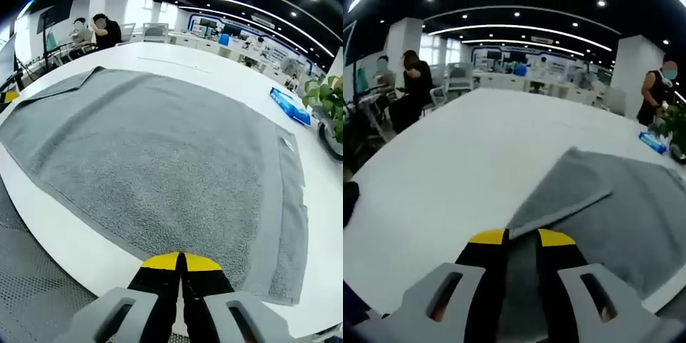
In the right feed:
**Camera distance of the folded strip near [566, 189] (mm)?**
234 millimeters.

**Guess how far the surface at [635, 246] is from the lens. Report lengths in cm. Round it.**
15 centimeters.

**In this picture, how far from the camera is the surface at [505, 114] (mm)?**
525 millimeters.

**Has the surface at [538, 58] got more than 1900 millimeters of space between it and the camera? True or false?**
True.

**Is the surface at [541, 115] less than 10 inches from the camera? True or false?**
False.

